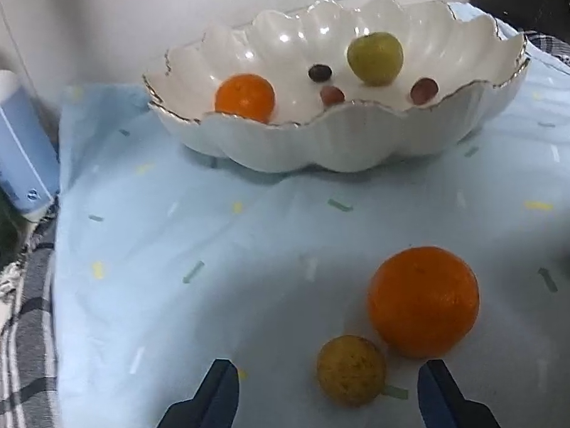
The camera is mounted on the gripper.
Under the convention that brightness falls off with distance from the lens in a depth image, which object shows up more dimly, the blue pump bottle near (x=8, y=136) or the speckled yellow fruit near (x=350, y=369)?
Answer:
The blue pump bottle.
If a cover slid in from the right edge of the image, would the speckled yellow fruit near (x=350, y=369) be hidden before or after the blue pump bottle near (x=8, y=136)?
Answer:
Before.
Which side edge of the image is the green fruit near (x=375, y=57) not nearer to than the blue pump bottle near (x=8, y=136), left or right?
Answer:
Left.
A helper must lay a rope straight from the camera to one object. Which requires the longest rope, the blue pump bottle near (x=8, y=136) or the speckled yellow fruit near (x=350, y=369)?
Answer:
The blue pump bottle.
